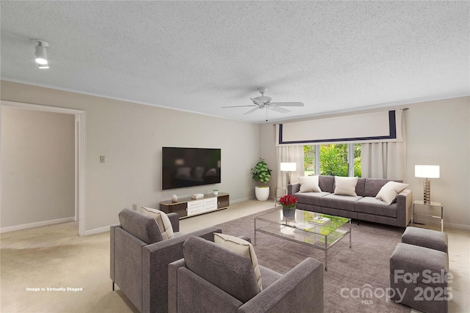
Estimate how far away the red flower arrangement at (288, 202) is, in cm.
354.1
